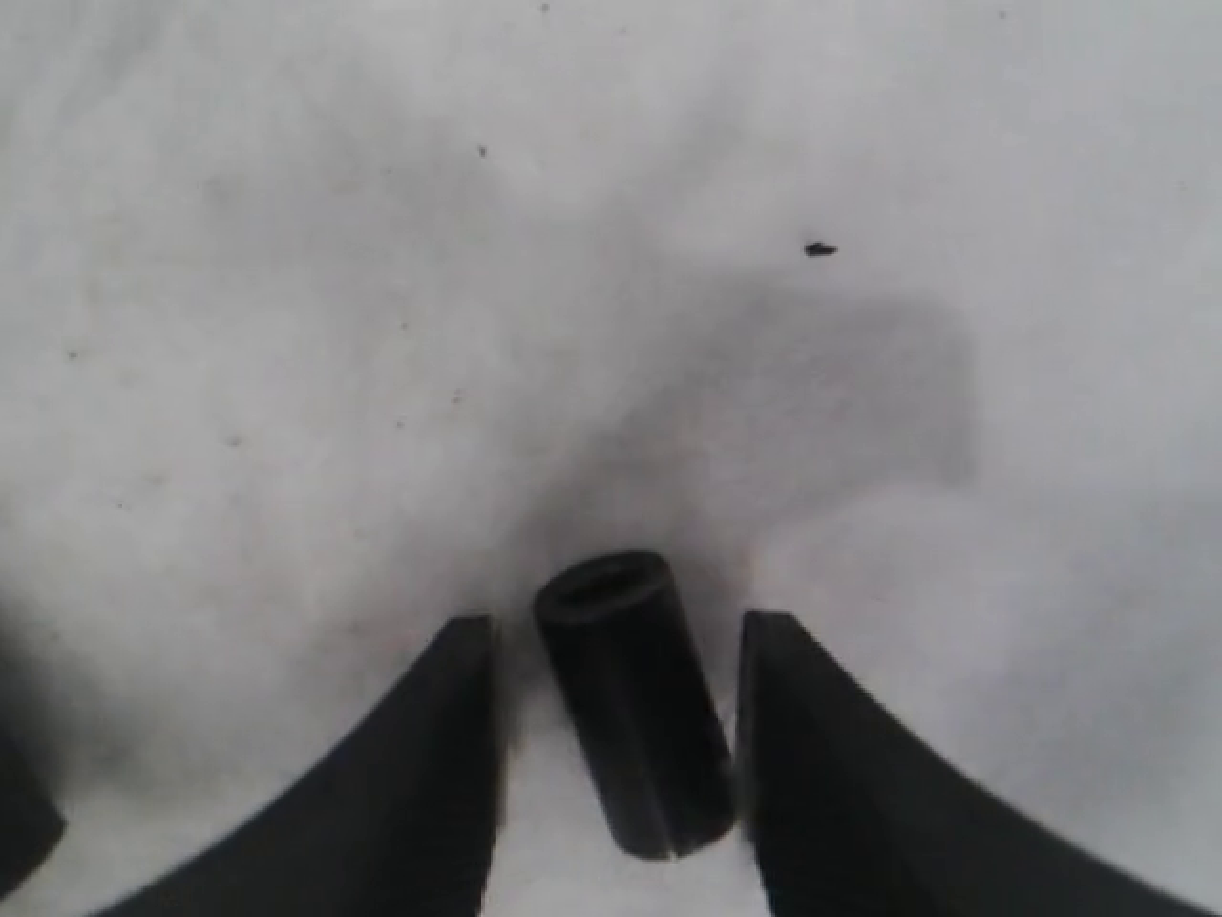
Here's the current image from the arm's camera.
The black sleeve at (634, 705) length?
3.8 centimeters
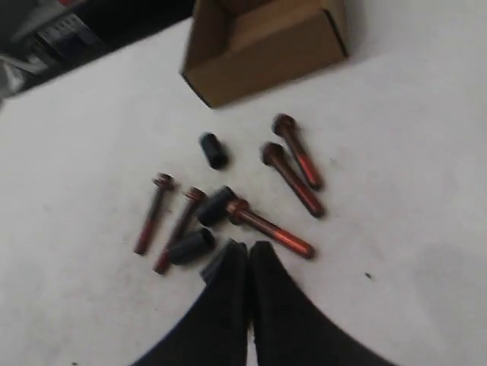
The sleeve at (191, 247) length?
3.9 centimeters
